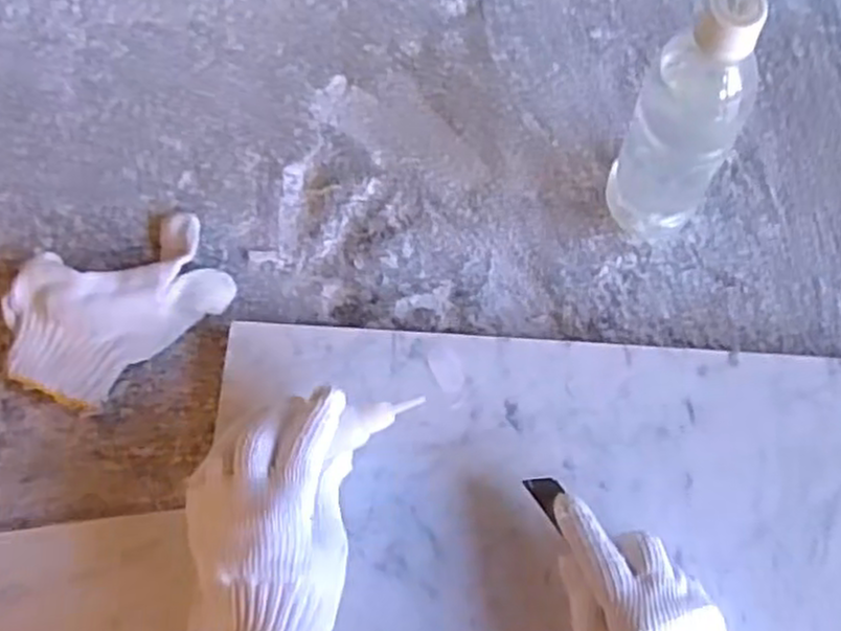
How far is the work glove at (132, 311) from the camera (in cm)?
51.2
